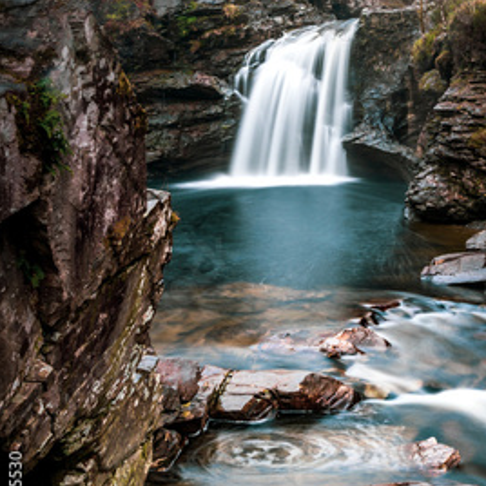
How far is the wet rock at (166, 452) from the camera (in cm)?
402.3
